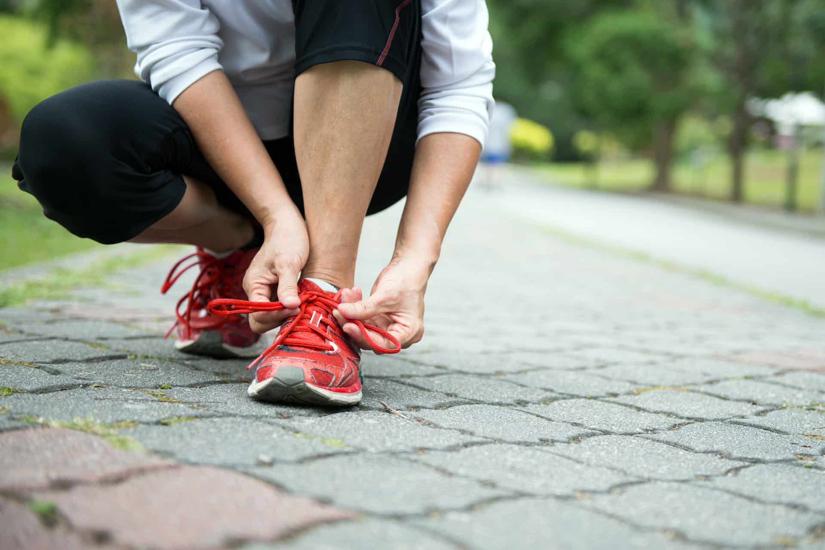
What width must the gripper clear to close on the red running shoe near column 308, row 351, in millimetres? 110 mm
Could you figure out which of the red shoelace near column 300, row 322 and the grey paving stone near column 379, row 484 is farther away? the red shoelace
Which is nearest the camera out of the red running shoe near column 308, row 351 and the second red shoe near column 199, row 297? the red running shoe
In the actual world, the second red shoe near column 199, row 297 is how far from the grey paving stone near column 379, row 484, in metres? 0.482 m
